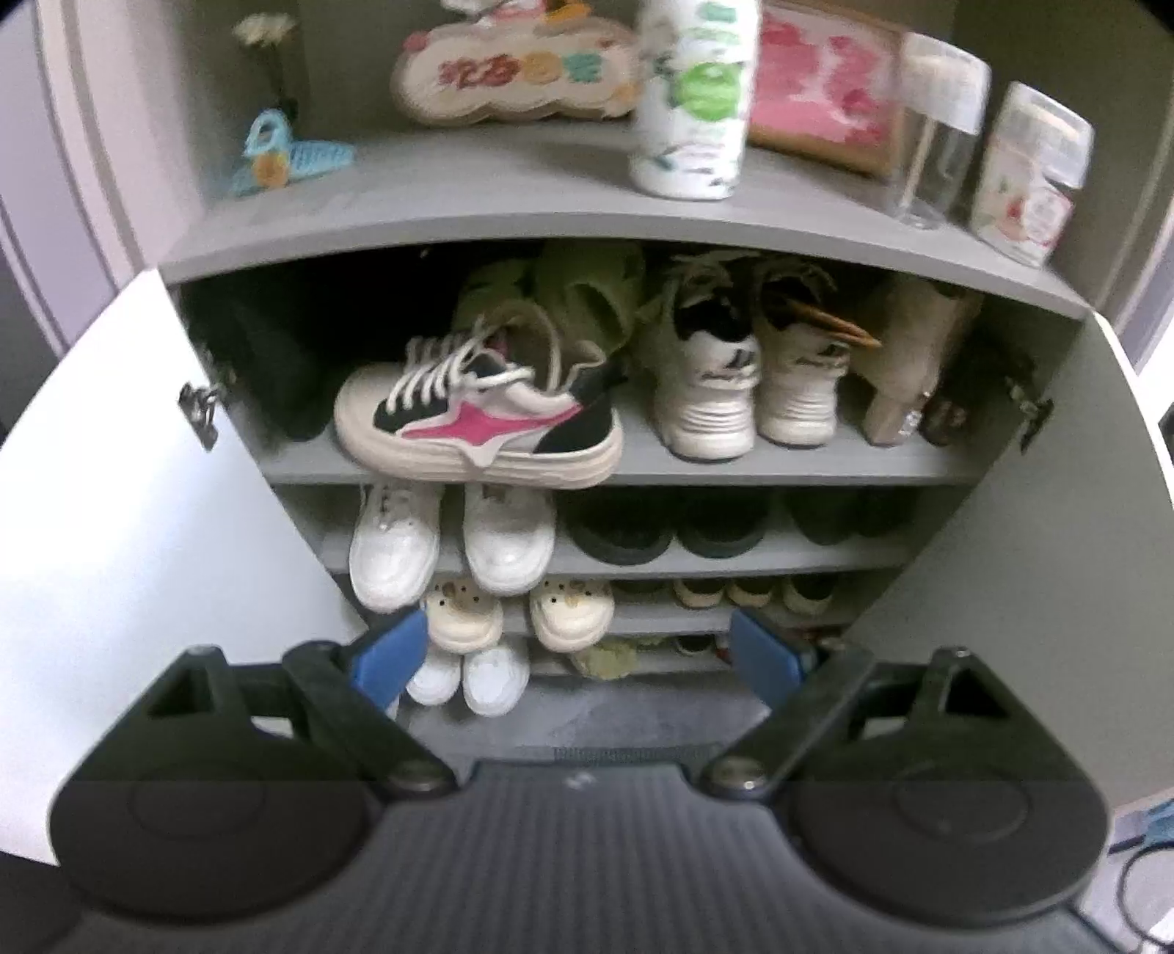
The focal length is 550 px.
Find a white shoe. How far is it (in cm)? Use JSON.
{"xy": [569, 610], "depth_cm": 67.0}
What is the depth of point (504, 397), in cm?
37.1
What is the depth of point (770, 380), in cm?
43.9
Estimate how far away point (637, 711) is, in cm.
98.9
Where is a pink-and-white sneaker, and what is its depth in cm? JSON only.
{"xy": [467, 409], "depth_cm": 38.8}
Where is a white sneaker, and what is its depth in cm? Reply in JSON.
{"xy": [507, 521], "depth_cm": 55.0}
